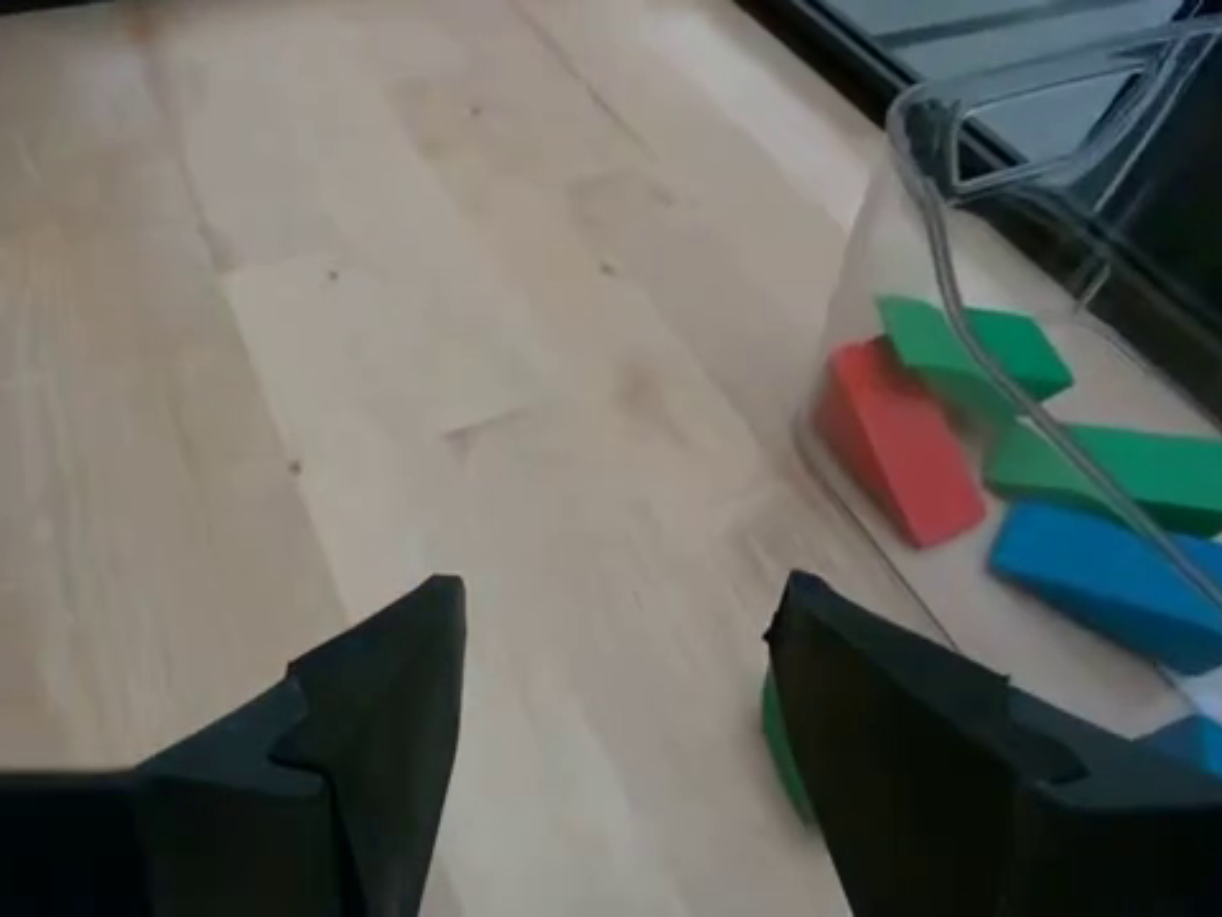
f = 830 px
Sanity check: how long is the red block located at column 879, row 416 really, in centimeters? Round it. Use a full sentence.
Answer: End to end, the red block located at column 879, row 416 spans about 7 cm.
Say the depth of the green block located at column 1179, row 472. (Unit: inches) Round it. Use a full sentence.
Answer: In this image, the depth of the green block located at column 1179, row 472 is roughly 10 in.
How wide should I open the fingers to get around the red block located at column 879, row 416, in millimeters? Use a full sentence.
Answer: The width of the red block located at column 879, row 416 is 32 mm.
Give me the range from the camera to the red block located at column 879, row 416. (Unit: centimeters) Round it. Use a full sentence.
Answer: Relative to the camera, the red block located at column 879, row 416 sits at a depth of 25 cm.
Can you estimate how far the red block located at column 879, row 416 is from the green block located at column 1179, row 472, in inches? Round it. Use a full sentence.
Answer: The actual distance between the green block located at column 1179, row 472 and the red block located at column 879, row 416 is close to 3 in.
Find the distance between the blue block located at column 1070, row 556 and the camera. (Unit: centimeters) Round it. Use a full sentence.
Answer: The blue block located at column 1070, row 556 is at a depth of 24 cm.
